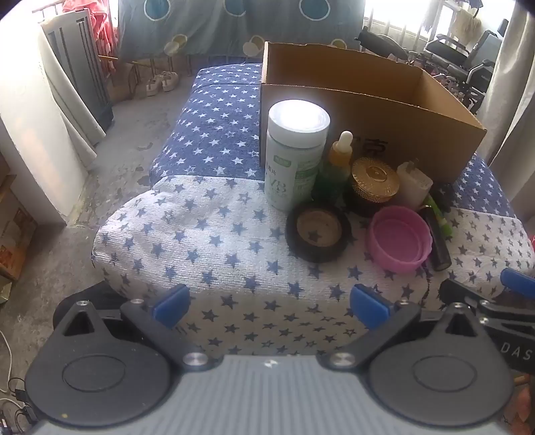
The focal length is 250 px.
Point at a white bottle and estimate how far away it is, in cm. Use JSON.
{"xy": [298, 124], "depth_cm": 18.3}
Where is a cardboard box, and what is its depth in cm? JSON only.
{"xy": [400, 115], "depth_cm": 24.1}
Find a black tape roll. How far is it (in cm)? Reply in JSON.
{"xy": [318, 230], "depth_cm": 22.4}
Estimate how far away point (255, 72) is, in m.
0.508
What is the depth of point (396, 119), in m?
0.247
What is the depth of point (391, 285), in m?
0.207
